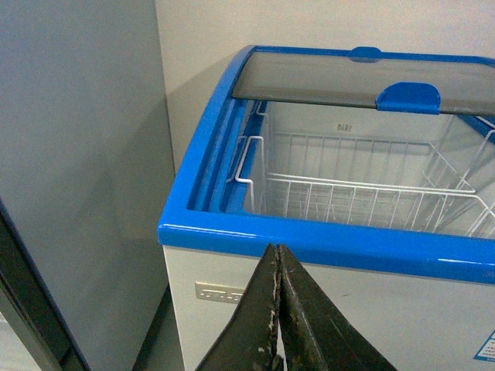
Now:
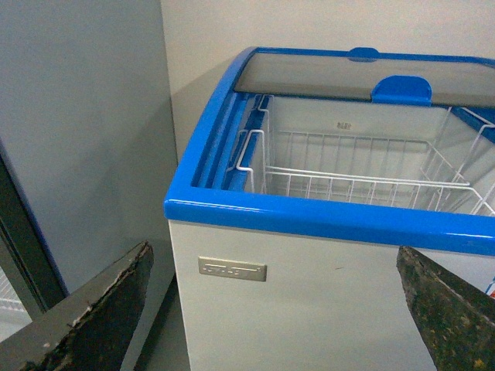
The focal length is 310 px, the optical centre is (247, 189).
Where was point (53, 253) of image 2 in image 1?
[43, 268]
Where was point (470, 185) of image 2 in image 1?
[475, 192]
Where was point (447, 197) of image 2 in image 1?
[451, 203]
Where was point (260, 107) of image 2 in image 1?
[258, 110]
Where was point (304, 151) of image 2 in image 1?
[303, 153]
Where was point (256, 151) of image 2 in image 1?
[255, 160]
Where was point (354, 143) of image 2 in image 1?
[355, 145]
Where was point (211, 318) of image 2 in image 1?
[209, 340]
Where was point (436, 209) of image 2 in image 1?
[440, 215]
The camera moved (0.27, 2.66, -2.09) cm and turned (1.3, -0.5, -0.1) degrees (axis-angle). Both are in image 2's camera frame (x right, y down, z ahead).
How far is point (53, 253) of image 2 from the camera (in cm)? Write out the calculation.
Match in image 1: (43, 268)
Lens distortion: small
Corrected for the turn = (43, 268) rotated by (-1.3, 0.5, 0.1) degrees = (45, 275)
Disparity in y = 275 − 253 = 22 px
Pixels from centre = 275 − 189 = 86 px
Depth = (focal length × move down − pixels from centre × move ahead) ÷ disparity = (310 × 2.66 − 86 × (-2.09)) ÷ 22 = (824.6 − (-179.74)) ÷ 22 = 1004.34 ÷ 22 = 45.7 cm
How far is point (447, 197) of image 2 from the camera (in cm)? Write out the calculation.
Match in image 1: (451, 203)
Lens distortion: small
Corrected for the turn = (451, 203) rotated by (-1.3, 0.5, 0.1) degrees = (455, 211)
Disparity in y = 211 − 197 = 14 px
Pixels from centre = 211 − 189 = 22 px
Depth = (focal length × move down − pixels from centre × move ahead) ÷ disparity = (310 × 2.66 − 22 × (-2.09)) ÷ 14 = (824.6 − (-45.98)) ÷ 14 = 870.58 ÷ 14 = 62.2 cm
